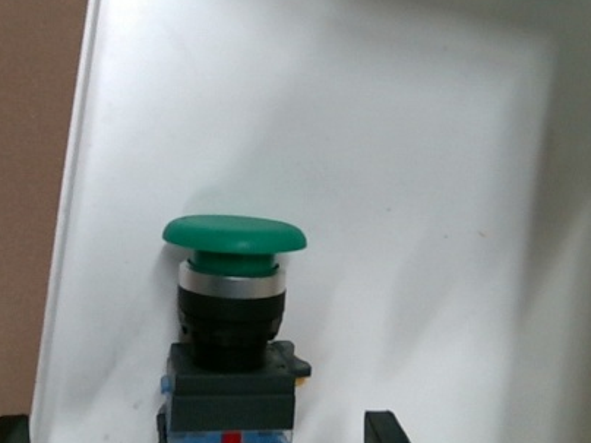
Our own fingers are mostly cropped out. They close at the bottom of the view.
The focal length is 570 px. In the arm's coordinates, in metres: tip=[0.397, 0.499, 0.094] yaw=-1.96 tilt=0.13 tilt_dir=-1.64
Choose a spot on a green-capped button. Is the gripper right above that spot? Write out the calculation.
Green-capped button: at (231, 356)
Going straight down, the gripper lands at: (197, 423)
Offset right in the picture ~ 0.008 m
Offset up in the picture ~ 0.025 m
Picture right, in the arm's axes = (cos(yaw), sin(yaw)) = (cos(-1.96), sin(-1.96)) = (-0.379, -0.925)
Picture up, in the arm's axes = (-sin(yaw), cos(yaw)) = (0.925, -0.379)
Move = offset right * picture right + offset up * picture up = 0.008 * (-0.379, -0.925) + 0.025 * (0.925, -0.379) = (0.020, -0.017) m
New position = tip + move = (0.397, 0.499) + (0.020, -0.017) = (0.417, 0.482) m
Distance to move = sqrt(0.020**2 + (-0.017)**2) = 0.026 m
Lined up (within 0.02 m)? 0.026 >= 0.02, so no
